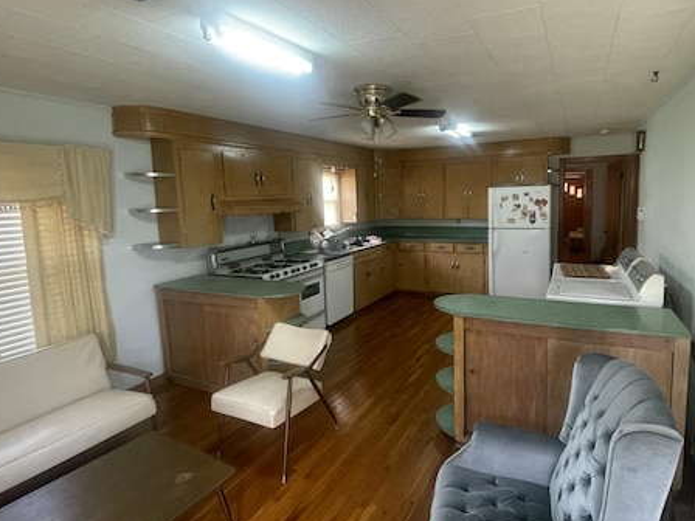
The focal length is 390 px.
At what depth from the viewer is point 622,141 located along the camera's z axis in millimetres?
4636

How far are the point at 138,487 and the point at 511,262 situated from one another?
14.1 feet

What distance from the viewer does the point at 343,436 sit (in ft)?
8.98

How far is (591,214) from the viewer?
6.12 m

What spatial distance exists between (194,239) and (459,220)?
415 centimetres

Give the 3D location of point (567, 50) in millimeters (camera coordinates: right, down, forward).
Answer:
(1170, -1118, 1879)

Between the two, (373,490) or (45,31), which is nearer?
(45,31)

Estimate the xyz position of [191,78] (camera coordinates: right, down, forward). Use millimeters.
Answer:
(-908, -1106, 2451)

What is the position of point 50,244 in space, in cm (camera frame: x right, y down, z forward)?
(-199, -13, 299)

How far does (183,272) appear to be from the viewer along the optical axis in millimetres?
3909

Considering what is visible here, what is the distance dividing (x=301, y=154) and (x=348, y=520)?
369 centimetres

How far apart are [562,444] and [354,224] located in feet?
15.7

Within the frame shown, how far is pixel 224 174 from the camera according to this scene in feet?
12.4

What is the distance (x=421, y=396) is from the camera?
124 inches

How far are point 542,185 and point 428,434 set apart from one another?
12.1 ft

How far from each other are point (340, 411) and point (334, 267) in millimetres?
2107

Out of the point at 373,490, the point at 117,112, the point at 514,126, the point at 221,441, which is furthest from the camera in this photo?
the point at 514,126

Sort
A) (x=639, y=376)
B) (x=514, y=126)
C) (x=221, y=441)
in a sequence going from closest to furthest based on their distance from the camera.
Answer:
(x=639, y=376), (x=221, y=441), (x=514, y=126)

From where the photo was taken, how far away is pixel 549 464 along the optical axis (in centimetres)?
155

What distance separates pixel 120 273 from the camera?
3.42m

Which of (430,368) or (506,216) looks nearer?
(430,368)

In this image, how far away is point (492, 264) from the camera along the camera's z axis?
493cm
